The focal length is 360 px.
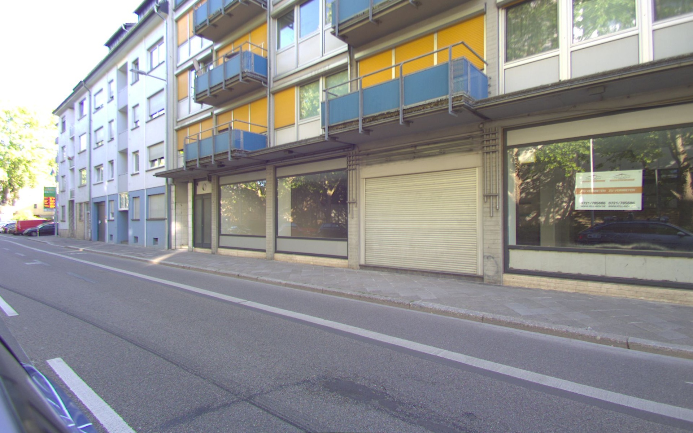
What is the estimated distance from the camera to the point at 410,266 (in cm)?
936

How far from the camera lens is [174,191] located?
60.5 feet

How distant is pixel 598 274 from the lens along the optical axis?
22.2ft

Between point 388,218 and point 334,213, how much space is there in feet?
38.7

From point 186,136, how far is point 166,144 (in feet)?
4.95

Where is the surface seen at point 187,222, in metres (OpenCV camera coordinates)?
(-8.06, 0.39, 18.88)

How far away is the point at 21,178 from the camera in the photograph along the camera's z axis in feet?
246

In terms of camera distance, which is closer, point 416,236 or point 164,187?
point 416,236

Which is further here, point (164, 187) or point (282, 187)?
point (164, 187)

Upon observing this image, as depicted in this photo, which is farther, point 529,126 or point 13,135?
point 13,135

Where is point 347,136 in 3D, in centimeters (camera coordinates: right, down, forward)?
(16, -199, 935)

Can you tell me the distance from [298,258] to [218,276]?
2.64 m

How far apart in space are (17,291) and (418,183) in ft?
31.9

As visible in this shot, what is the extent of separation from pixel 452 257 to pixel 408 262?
1.24 metres

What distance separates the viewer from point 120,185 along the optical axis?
24270 mm

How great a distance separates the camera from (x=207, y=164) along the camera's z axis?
13732mm

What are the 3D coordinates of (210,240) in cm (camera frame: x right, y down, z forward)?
(-591, 110, 1627)

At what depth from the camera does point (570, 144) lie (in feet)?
24.3

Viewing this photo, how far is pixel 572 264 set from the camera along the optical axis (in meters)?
7.00

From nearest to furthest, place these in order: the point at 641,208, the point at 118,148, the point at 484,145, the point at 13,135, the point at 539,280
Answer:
1. the point at 641,208
2. the point at 539,280
3. the point at 484,145
4. the point at 118,148
5. the point at 13,135

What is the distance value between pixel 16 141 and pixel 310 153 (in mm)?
90599

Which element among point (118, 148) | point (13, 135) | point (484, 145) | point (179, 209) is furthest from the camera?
point (13, 135)

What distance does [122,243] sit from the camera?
80.4ft
